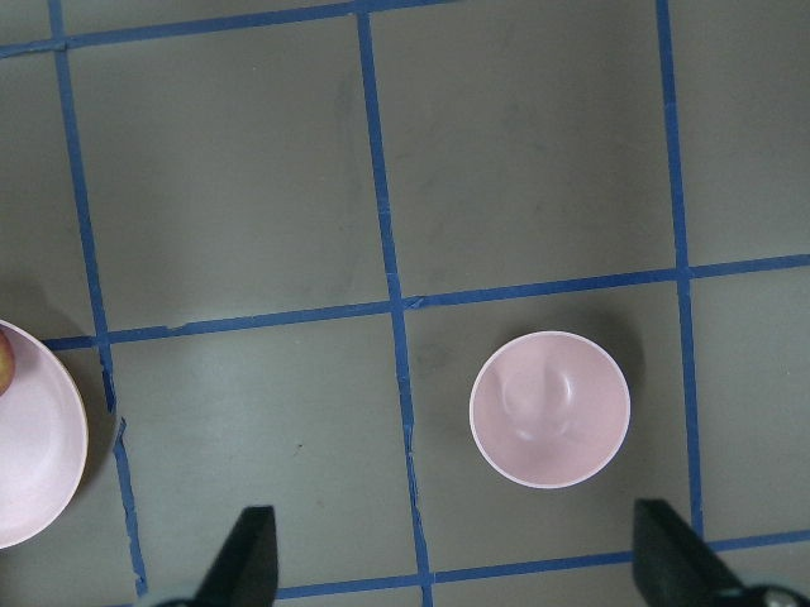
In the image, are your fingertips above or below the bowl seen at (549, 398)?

The fingertips appear below the bowl seen at (549, 398) in the image.

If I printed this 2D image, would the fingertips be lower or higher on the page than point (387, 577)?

In the 2D image, the fingertips appear higher than point (387, 577).

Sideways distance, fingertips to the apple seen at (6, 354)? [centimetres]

Close to 33 cm to the left.

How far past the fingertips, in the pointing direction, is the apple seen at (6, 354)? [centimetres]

That'd be 29 cm.

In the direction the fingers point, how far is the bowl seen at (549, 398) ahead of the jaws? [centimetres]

Approximately 32 cm.

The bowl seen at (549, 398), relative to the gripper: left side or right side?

Going by the photo, right.

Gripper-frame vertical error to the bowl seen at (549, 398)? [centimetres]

Move the gripper 5 cm down.

